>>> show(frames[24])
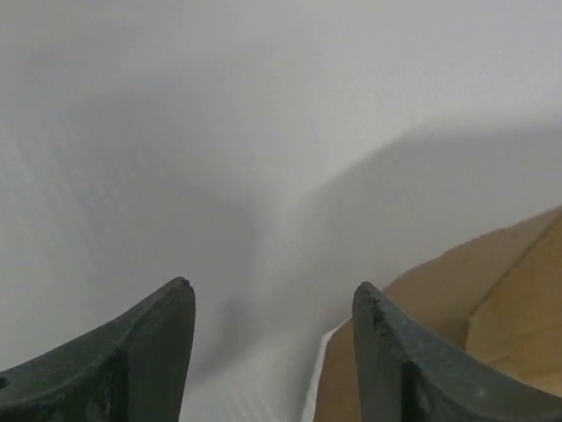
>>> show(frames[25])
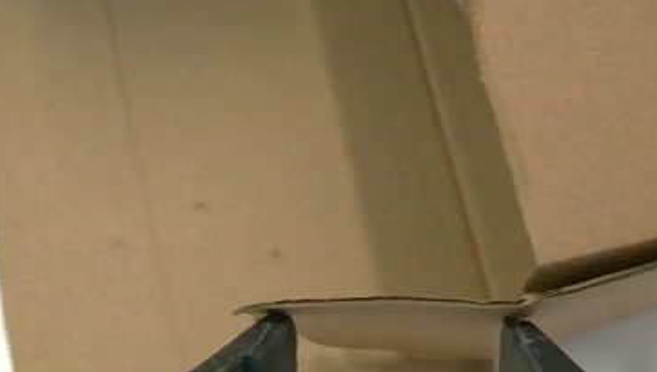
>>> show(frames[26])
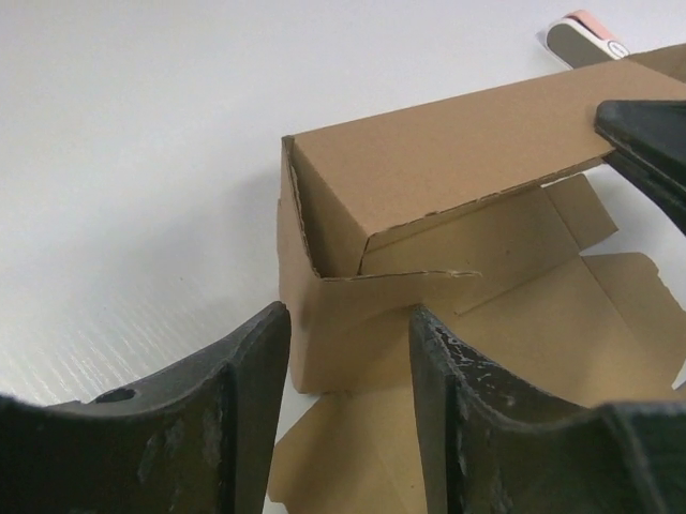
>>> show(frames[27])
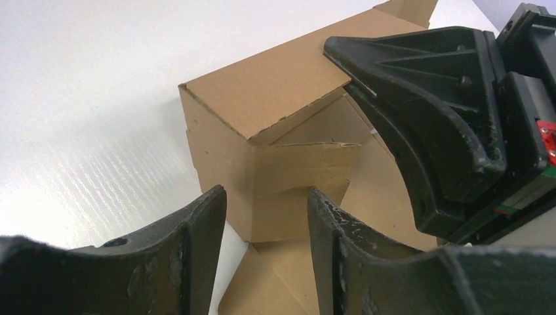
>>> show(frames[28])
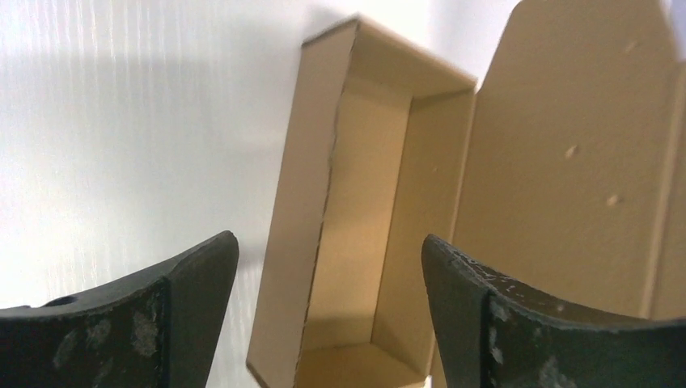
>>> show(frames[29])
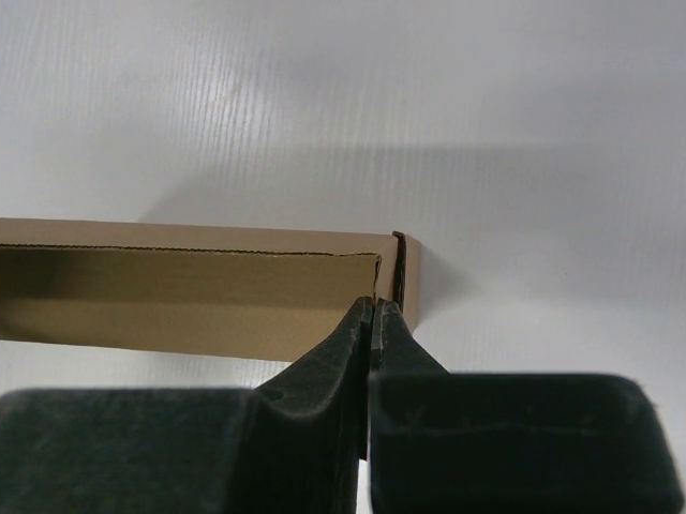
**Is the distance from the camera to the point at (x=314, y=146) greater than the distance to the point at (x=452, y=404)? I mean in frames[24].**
yes

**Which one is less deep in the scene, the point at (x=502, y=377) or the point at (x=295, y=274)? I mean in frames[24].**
point at (x=502, y=377)

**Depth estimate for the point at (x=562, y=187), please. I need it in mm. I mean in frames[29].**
245

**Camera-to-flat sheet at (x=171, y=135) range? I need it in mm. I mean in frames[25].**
252

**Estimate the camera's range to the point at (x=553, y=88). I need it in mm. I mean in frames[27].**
104

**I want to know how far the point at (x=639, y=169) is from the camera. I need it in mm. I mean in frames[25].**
127

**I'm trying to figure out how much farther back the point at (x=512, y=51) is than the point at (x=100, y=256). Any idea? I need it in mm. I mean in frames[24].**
91

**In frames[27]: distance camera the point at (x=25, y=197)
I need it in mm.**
162

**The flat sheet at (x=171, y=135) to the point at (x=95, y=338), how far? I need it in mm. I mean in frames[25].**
65

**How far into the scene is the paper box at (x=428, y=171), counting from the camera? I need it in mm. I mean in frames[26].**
149

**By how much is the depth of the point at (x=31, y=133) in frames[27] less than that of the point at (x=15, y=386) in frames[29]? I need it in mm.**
141

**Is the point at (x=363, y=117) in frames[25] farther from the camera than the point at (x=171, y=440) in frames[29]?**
yes

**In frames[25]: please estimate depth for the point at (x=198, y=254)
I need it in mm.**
239

